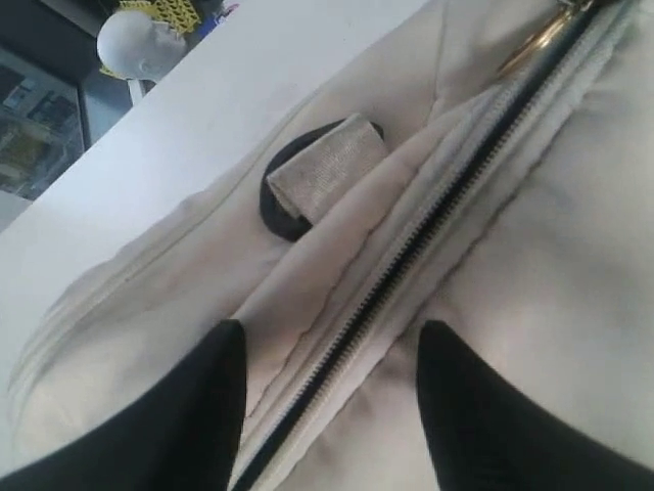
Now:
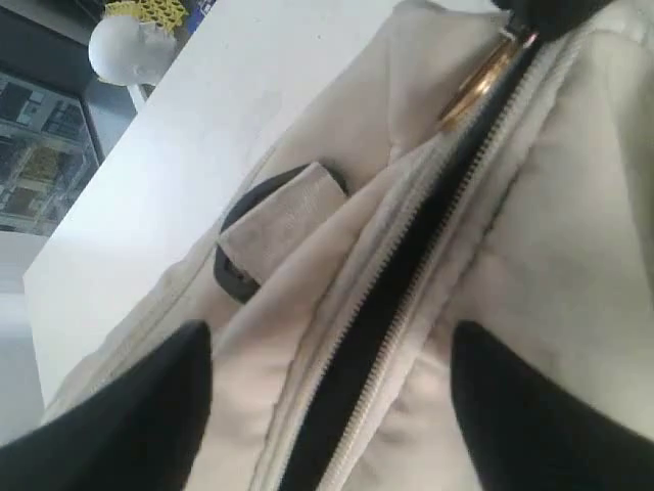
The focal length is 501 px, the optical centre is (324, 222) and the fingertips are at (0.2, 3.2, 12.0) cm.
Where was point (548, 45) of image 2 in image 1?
[606, 9]
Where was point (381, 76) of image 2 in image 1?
[436, 31]
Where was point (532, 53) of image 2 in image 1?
[591, 15]
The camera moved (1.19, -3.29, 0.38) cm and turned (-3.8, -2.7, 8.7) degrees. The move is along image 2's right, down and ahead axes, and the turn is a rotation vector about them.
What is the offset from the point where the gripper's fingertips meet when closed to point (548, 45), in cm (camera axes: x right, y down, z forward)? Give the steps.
Same point in image 1: (606, 9)
Lens distortion: small
Corrected for the turn = (606, 9) rotated by (3.8, 2.7, -8.7) degrees = (608, -83)
Parallax in y = -83 - 45 = -128 px
Pixels from centre = -83 - 222 = -305 px
Depth = (focal length × move down - pixels from centre × move ahead) / parallax = (501 × (-3.29) - (-305) × 0.38) / (-128) = (-1648.29 - (-115.9)) / (-128) = -1532.39 / (-128) = 12.0 cm
Right of the camera = (x - centre x) × depth / focal length = (548 - 324) × 12.0 / 501 = 5.4 cm
Down from the camera = (y - centre y) × depth / focal length = (45 - 222) × 12.0 / 501 = -4.2 cm
From the fingertips = (right, down, depth) - fingertips = (5.4, -4.2, 12.0) - (0.2, 3.2, 12.0) = (5.2, -7.4, 0.0) cm
Between the fingers? no
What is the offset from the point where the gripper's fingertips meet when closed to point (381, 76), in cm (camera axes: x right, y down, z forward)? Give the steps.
Same point in image 1: (436, 31)
Lens distortion: small
Corrected for the turn = (436, 31) rotated by (3.8, 2.7, -8.7) degrees = (431, -28)
Parallax in y = -28 - 76 = -104 px
Pixels from centre = -28 - 222 = -250 px
Depth = (focal length × move down - pixels from centre × move ahead) / parallax = (501 × (-3.29) - (-250) × 0.38) / (-104) = (-1648.29 - (-95)) / (-104) = -1553.29 / (-104) = 14.9 cm
Right of the camera = (x - centre x) × depth / focal length = (381 - 324) × 14.9 / 501 = 1.7 cm
Down from the camera = (y - centre y) × depth / focal length = (76 - 222) × 14.9 / 501 = -4.3 cm
From the fingertips = (right, down, depth) - fingertips = (1.7, -4.3, 14.9) - (0.2, 3.2, 12.0) = (1.5, -7.5, 2.9) cm
Between the fingers? no
